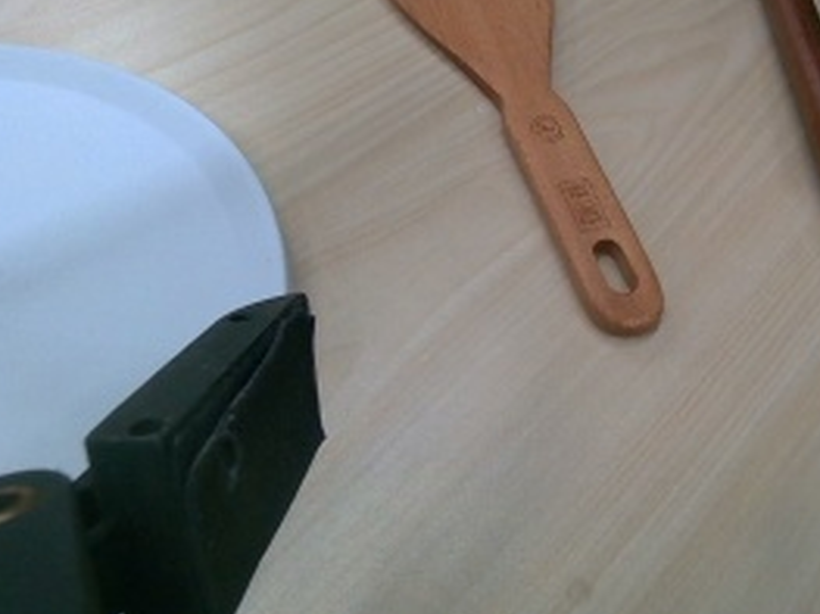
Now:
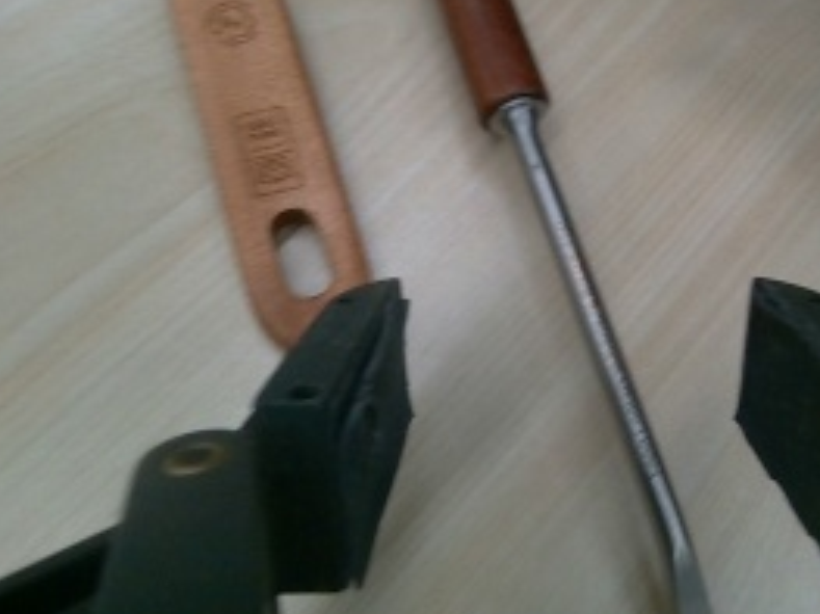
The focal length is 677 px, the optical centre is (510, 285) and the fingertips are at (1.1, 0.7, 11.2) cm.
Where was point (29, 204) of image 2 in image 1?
[428, 237]
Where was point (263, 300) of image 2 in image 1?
[595, 295]
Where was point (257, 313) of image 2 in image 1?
[585, 305]
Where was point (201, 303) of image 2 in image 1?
[546, 300]
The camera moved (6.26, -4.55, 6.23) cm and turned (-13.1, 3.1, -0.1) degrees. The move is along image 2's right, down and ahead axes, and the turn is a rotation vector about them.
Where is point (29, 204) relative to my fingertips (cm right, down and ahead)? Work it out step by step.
Match in image 1: (428, 237)
Lens distortion: small
Without the rotation = (428, 237) rotated by (13.1, -3.1, 0.1) degrees = (386, 75)
Disparity in x = 386 - 29 = 357 px
Pixels from centre = 386 - 510 = -124 px
Depth = (focal length · move right - pixels from centre · move ahead) / disparity = (677 · 6.26 - (-124) · 6.23) / 357 = (4238.02 - (-772.52)) / 357 = 5010.54 / 357 = 14.0 cm
Right of the camera ≈ -10.1 cm
Down from the camera ≈ -1.7 cm
From the fingertips = (right, down, depth) - fingertips = (-10.1, -1.7, 14.0) - (1.1, 0.7, 11.2) = (-11.2, -2.4, 2.8) cm
Would closing now pinch that exact spot? no
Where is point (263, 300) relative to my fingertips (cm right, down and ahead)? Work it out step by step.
Match in image 1: (595, 295)
Lens distortion: small
Without the rotation = (595, 295) rotated by (13.1, -3.1, 0.1) degrees = (559, 138)
Disparity in x = 559 - 263 = 296 px
Pixels from centre = 559 - 510 = 49 px
Depth = (focal length · move right - pixels from centre · move ahead) / disparity = (677 · 6.26 - 49 · 6.23) / 296 = (4238.02 - 305.27) / 296 = 3932.75 / 296 = 13.3 cm
Right of the camera = (x - centre x) · depth / focal length = (263 - 510) · 13.3 / 677 = -4.9 cm
Down from the camera = (y - centre y) · depth / focal length = (300 - 285) · 13.3 / 677 = 0.3 cm
From the fingertips = (right, down, depth) - fingertips = (-4.9, 0.3, 13.3) - (1.1, 0.7, 11.2) = (-6.0, -0.4, 2.1) cm
Would closing now pinch that exact spot? no
